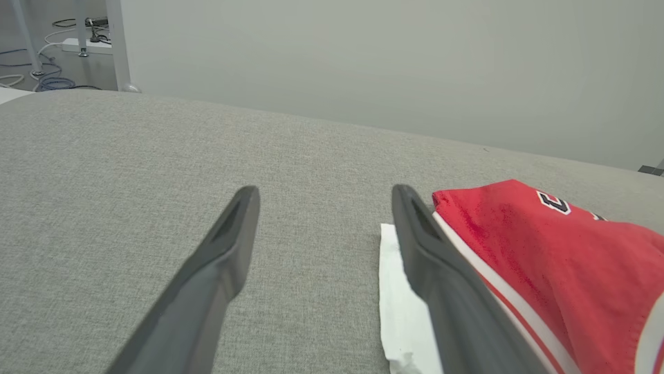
Find which of pixel x=280, y=262 and pixel x=602, y=23 lies farther from the camera. -> pixel x=602, y=23
Looking at this photo, what's the depth of pixel x=423, y=169? [mm] -> 380
I'd like to know the distance between pixel x=280, y=262 and pixel x=51, y=261. [mm] -> 146
Estimate, in the real 3D scene, the distance from pixel x=423, y=169 to pixel x=611, y=29. [mm] -> 508
If you stretched a string from pixel x=428, y=77 straight to pixel x=179, y=351, how long would it be? [mm] -> 669
If I'm looking through this camera, how far away is pixel x=51, y=261? [mm] -> 201
Pixel x=428, y=77 or pixel x=179, y=351: which one is farther away from the camera? -> pixel x=428, y=77
